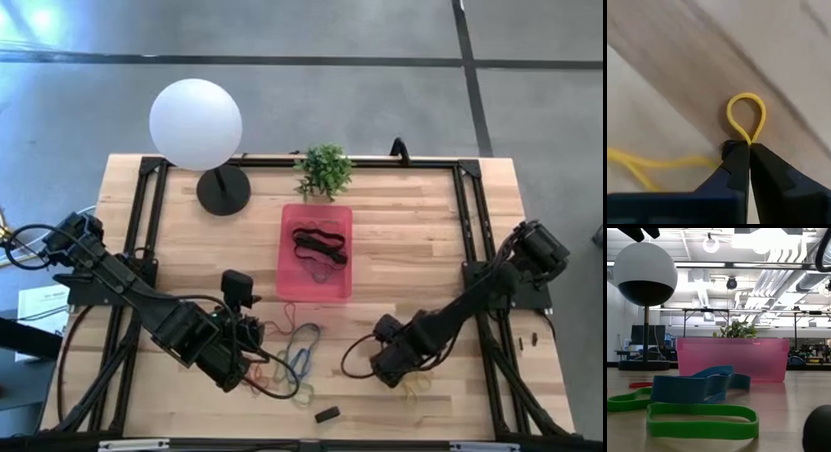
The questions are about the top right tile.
200 mm: is pixel (766, 212) farther than that from the camera? Answer yes or no.
Answer: no
What depth would a depth sensor at the camera report for pixel (807, 90), in millimetres? Roughly is fine.
Answer: about 91 mm
Estimate the true distance between pixel (705, 137) and pixel (664, 120). Give it in millimetres. Roughly is fine.
Answer: about 21 mm
what is distance of pixel (724, 58) to the camera
Give it in millimetres. Roughly is fine.
Answer: about 88 mm
Depth reading at pixel (664, 120), in millimetres? Roughly is fine.
Answer: about 97 mm
